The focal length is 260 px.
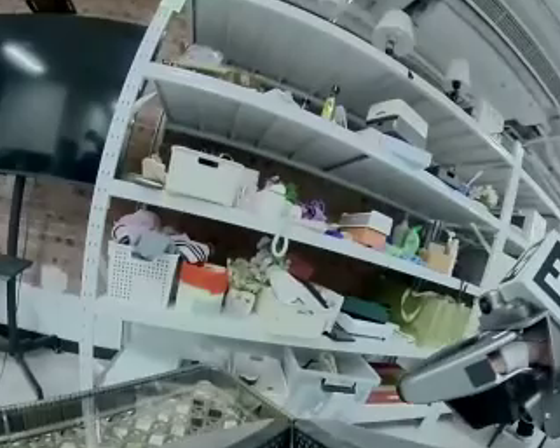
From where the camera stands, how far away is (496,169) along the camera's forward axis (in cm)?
151.3

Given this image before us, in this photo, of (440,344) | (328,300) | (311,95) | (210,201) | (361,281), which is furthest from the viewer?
(361,281)

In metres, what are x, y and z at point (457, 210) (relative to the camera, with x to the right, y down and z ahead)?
(1.005, -0.122, 1.339)

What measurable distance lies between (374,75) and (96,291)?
1.498 meters

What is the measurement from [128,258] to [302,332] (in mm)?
714

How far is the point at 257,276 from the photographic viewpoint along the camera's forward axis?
1117 millimetres

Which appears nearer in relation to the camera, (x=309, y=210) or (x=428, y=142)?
(x=309, y=210)

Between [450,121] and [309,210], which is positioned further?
[450,121]

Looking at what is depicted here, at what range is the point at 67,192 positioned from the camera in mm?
1350

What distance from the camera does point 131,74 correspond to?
2.712ft

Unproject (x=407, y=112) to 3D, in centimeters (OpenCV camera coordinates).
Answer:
(57.5, -54.2, 115.1)

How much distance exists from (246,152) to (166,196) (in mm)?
787

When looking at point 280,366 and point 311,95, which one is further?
point 311,95

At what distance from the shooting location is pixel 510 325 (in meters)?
0.152

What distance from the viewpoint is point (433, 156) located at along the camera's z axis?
1783 mm

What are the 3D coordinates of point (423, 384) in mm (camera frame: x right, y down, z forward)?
(110, 118, 157)

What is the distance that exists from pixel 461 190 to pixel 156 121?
1695 mm

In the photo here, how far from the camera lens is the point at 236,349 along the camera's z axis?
1.296m

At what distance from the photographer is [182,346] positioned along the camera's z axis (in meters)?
1.227

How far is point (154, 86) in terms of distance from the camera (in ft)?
3.408

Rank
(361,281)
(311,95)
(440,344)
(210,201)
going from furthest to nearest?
(361,281)
(311,95)
(440,344)
(210,201)

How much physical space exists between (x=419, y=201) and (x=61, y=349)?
2.395 meters

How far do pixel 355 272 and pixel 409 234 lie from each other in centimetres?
51.1
